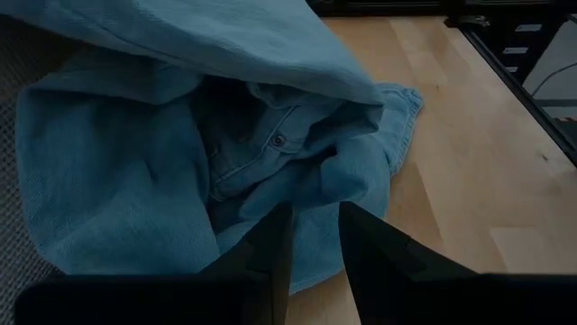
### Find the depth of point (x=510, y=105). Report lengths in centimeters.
about 36.8 centimeters

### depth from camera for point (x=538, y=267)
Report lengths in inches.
about 8.9 inches

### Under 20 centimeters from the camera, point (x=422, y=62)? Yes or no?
no

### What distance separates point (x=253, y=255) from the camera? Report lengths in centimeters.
about 6.6 centimeters

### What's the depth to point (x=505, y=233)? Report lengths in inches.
about 9.7 inches

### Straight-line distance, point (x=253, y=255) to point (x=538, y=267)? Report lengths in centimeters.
about 26.6 centimeters

